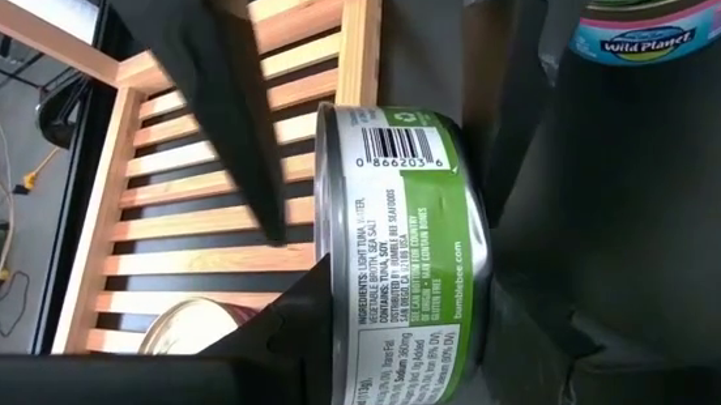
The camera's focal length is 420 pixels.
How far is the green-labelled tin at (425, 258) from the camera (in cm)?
8.8
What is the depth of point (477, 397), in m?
0.171
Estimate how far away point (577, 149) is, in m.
0.178
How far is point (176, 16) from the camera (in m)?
0.067
